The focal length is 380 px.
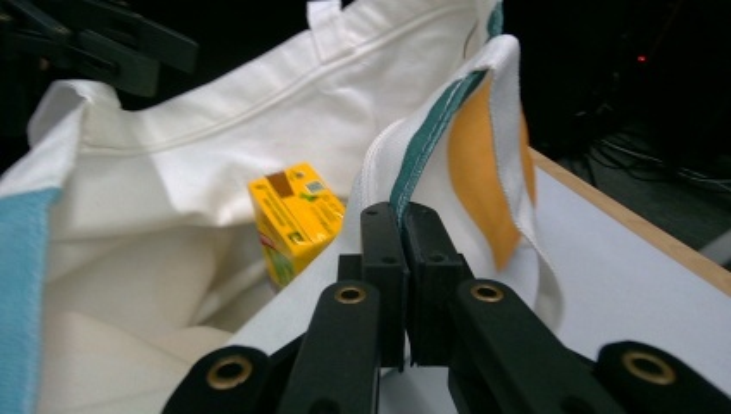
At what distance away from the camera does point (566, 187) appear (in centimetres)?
39.7

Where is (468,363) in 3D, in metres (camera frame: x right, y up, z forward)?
(0.019, -0.029, 0.069)

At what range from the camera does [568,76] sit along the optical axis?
4.555 feet

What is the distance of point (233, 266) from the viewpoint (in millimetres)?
270

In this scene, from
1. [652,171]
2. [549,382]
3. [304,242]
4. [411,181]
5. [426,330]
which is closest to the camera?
[549,382]

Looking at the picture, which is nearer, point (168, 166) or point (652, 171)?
point (168, 166)

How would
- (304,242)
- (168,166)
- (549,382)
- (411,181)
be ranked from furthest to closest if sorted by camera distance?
1. (168,166)
2. (304,242)
3. (411,181)
4. (549,382)

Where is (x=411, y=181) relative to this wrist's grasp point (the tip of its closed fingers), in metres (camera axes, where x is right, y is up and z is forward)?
(0.006, 0.014, 0.005)

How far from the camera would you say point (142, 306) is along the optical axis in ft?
0.73

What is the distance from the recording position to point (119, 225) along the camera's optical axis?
205 mm

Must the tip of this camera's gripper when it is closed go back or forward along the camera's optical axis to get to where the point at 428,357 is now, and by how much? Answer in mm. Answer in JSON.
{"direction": "back", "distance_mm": 32}

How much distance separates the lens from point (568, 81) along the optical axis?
1398 millimetres

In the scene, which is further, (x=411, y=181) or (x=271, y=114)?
(x=271, y=114)

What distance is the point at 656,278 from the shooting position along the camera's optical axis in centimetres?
31.3

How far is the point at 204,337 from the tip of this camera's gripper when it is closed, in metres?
0.18

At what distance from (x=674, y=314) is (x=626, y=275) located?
4.2 cm

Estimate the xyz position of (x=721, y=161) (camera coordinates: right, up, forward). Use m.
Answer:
(1.481, 0.189, 1.548)

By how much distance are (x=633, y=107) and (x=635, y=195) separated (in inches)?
23.43

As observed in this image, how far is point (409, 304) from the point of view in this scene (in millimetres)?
82

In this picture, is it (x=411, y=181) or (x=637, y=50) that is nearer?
(x=411, y=181)

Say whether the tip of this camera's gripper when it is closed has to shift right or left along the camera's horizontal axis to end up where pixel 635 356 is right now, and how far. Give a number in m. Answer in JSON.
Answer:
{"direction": "right", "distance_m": 0.032}

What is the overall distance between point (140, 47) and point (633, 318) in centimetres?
42.0

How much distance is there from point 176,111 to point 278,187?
0.335 feet

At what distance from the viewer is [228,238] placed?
26.2cm

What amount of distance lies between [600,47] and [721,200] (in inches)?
30.58

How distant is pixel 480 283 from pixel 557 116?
1638mm

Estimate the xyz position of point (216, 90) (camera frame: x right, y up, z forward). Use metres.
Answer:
(-0.103, 0.081, 0.260)
